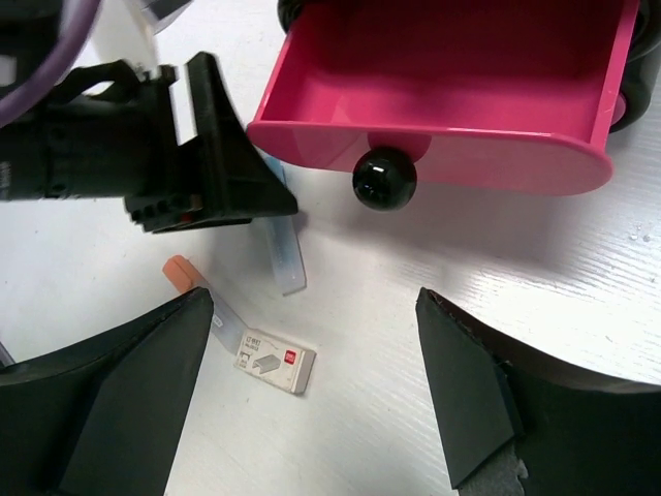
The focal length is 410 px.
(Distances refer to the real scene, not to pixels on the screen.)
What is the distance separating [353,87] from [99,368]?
21.5 cm

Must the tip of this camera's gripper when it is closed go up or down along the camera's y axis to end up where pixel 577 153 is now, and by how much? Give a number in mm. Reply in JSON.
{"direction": "up", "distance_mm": 52}

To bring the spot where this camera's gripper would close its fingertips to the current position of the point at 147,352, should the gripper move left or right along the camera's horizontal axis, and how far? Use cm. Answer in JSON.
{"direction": "left", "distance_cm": 3.9}

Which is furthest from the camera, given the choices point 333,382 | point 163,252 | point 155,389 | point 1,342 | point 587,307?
point 1,342

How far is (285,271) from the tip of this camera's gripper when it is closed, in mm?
161

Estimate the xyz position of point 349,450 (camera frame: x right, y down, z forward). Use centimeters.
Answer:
(1.2, 12.4, 25.5)

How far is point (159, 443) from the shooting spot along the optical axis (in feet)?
0.351

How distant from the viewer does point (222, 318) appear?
12.64 inches

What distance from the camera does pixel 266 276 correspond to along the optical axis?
32.8 centimetres

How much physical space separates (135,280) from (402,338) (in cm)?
28.3

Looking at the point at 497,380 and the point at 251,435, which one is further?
the point at 251,435

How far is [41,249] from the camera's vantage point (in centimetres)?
51.3

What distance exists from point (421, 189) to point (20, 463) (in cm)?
26.0

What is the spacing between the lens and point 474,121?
0.203 meters

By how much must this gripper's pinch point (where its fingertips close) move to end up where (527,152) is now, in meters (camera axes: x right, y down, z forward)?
(0.081, -0.055, 0.003)

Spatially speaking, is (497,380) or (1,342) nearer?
(497,380)

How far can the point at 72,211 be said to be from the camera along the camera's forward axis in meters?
0.504

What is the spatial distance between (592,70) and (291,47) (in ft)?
0.511

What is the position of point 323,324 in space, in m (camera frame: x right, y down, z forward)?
(-0.005, 0.051, 0.289)

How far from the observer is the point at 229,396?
31.0 centimetres

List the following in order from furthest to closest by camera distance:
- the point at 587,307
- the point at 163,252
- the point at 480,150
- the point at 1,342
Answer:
the point at 1,342 > the point at 163,252 > the point at 587,307 > the point at 480,150

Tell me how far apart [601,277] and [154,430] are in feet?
0.743

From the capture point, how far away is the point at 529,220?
0.800 feet

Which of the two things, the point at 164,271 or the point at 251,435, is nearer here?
the point at 251,435

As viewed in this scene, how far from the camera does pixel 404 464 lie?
0.237 metres

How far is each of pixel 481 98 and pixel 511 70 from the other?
0.060ft

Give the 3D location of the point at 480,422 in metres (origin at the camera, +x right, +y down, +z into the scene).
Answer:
(0.034, 0.038, 0.090)
